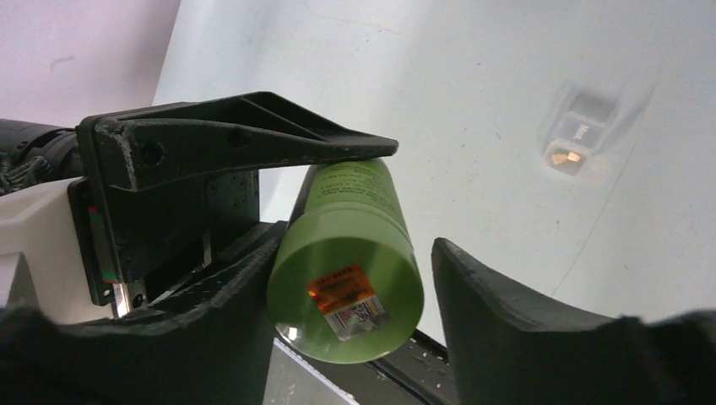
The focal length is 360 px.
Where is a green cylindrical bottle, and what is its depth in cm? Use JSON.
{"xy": [344, 295], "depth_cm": 10.9}
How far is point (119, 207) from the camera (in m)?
0.123
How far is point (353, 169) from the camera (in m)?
0.158
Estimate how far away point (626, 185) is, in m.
0.343
